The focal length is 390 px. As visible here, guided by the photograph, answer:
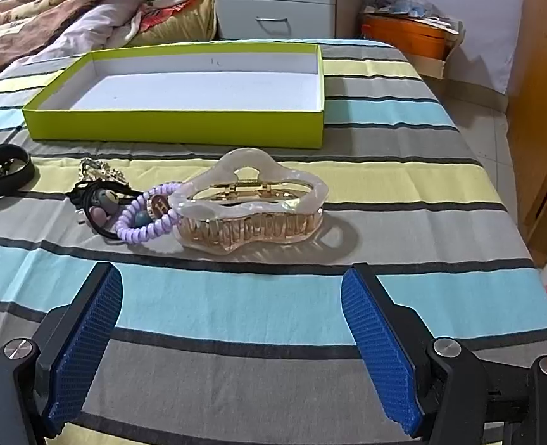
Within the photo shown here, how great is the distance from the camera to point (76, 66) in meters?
0.38

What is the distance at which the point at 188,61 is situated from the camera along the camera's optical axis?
0.41 m

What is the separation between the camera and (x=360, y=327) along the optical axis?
0.11 m

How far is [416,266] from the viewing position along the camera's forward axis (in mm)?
219

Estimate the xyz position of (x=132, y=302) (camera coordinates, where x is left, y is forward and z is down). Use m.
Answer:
(0.076, 0.203, 0.046)

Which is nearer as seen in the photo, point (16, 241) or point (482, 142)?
point (16, 241)

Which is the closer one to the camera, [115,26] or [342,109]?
[342,109]

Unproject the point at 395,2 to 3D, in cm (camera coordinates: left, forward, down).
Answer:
(-45.9, 118.5, -76.0)

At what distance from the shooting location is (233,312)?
201 mm

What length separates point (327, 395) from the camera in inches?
6.56

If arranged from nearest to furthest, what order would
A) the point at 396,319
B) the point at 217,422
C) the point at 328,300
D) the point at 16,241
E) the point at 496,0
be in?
the point at 396,319, the point at 217,422, the point at 328,300, the point at 16,241, the point at 496,0

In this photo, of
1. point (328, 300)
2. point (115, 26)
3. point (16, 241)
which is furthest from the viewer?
point (115, 26)

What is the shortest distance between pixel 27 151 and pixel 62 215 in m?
0.12

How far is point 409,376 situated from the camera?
7.5 cm

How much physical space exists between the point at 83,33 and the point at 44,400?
0.90m

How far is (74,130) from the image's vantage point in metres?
0.31

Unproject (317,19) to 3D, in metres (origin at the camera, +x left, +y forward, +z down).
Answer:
(-0.137, 0.996, -0.566)

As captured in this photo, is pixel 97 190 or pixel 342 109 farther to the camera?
pixel 342 109

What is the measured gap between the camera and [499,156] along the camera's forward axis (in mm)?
1125

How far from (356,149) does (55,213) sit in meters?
0.23

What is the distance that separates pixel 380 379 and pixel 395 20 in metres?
1.30

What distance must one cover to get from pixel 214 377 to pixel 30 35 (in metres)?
1.05

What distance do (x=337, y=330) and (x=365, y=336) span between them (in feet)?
0.30
